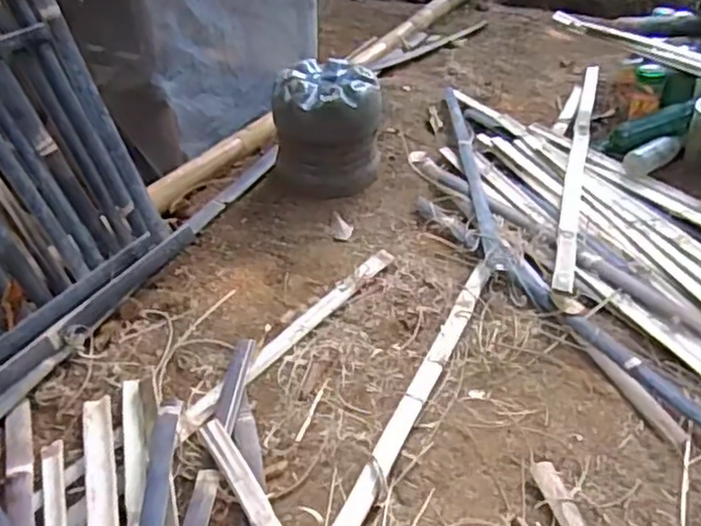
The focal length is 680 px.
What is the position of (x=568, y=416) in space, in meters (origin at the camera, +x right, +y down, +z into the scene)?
(0.338, 0.238, 1.040)

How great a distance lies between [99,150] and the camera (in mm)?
1299

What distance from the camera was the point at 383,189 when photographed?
1581 millimetres

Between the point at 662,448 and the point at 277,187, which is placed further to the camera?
the point at 277,187

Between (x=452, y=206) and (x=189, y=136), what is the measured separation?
27.26 inches

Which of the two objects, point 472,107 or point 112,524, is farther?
point 472,107

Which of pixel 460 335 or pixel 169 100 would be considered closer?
pixel 460 335

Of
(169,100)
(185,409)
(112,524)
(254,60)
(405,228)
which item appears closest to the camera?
(112,524)

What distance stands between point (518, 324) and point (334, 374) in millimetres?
340

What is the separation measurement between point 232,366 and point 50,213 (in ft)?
1.47

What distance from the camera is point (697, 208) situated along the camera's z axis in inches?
55.24

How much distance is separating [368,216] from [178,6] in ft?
2.20

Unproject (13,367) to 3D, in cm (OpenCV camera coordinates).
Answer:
(-56.0, 17.3, 113.4)

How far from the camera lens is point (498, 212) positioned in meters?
1.42

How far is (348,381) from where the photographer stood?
1.12 metres

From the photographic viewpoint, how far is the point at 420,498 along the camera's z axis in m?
0.94

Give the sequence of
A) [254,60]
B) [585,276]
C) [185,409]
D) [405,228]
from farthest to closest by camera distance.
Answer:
[254,60] → [405,228] → [585,276] → [185,409]

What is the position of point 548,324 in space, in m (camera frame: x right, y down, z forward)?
(0.351, 0.110, 1.191)

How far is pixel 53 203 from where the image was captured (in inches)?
49.28

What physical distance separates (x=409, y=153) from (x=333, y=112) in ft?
1.03

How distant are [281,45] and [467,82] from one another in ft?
1.91

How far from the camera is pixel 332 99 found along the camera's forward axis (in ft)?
4.66

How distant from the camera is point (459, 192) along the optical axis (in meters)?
1.51
